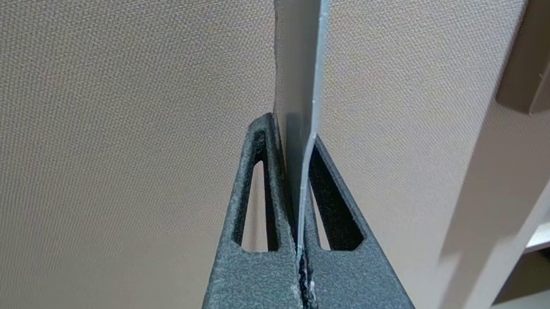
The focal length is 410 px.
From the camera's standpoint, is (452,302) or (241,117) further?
(452,302)

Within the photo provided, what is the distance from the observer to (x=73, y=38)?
15.0 cm

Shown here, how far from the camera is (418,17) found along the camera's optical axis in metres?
0.192

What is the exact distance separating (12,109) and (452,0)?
0.199 metres

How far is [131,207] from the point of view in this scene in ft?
0.709

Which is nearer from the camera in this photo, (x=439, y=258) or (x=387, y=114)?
(x=387, y=114)

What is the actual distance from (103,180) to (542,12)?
8.95 inches

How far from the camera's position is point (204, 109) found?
7.46 inches

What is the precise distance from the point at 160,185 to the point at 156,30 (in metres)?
0.086

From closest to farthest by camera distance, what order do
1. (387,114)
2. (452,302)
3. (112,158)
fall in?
(112,158) → (387,114) → (452,302)

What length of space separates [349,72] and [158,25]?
9.3cm

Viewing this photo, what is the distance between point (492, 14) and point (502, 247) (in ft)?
0.880

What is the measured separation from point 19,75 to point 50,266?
126mm

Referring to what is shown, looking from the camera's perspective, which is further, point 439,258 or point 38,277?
point 439,258

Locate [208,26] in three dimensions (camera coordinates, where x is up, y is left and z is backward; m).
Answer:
(0.052, 0.027, -0.164)

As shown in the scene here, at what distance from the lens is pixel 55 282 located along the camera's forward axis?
239mm

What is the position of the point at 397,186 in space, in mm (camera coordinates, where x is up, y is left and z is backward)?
(-21, -80, -277)

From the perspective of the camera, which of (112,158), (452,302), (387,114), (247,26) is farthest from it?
(452,302)

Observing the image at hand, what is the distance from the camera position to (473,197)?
31.8 centimetres

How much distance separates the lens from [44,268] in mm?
228

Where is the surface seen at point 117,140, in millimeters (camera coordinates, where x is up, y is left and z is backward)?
(6, 73, -186)

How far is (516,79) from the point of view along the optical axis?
0.751 feet

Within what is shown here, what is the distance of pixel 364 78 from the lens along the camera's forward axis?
206 mm
